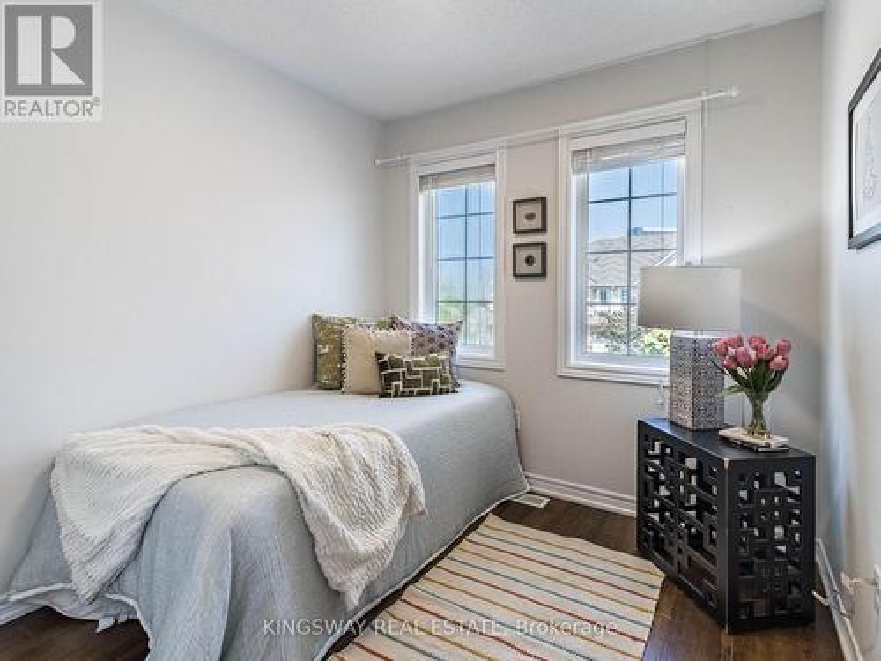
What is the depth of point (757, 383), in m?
1.78
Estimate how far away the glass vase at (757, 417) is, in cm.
179.1
